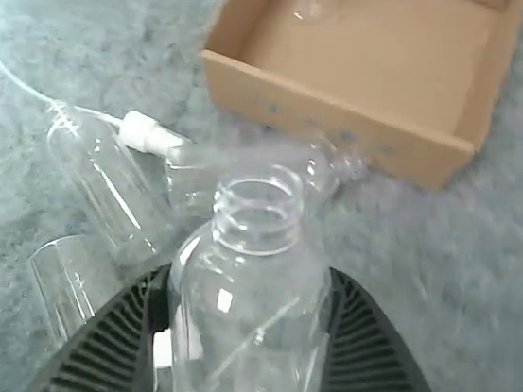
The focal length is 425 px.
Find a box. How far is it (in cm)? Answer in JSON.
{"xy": [335, 116], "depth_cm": 24.9}
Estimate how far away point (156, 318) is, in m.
0.118
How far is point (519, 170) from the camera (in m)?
0.279
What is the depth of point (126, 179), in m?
0.290
